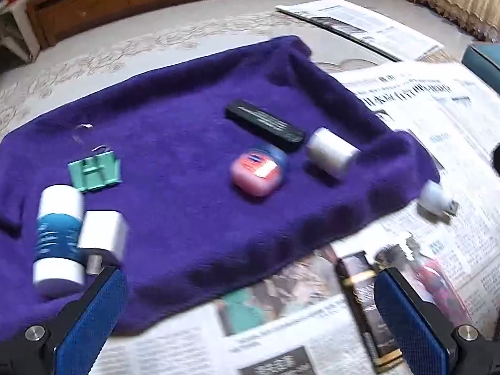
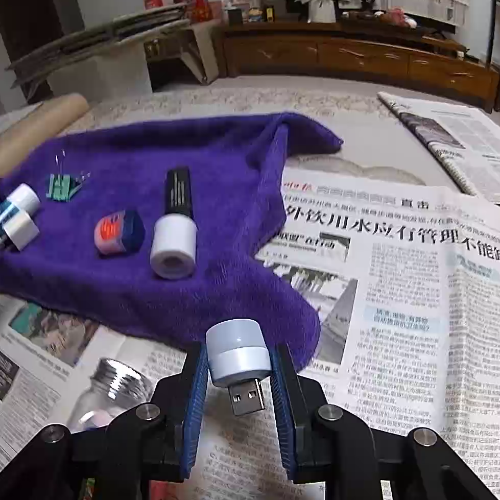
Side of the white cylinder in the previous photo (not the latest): right.
